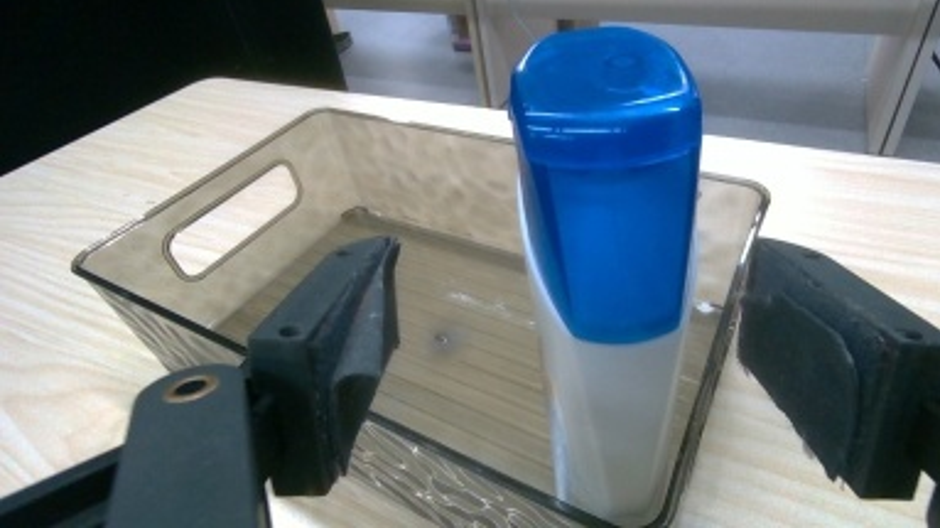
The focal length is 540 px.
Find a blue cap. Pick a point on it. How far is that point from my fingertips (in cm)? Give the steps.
Where the fingertips would meet: at (561, 264), depth ≈ 11.2 cm
Blue cap: at (604, 101), depth ≈ 8.5 cm
Ahead = object depth - fingertip depth = 8.5 - 11.2 = -2.7 cm
Right of the fingertips ≈ 0.5 cm
Down from the fingertips ≈ -2.7 cm
Total distance = √(ahead² + right² + down²) = √((-2.7)² + 0.5² + (-2.7)²) = 3.9 cm
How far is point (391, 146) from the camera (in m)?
0.322
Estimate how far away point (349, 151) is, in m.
0.341
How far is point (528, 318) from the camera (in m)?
0.281
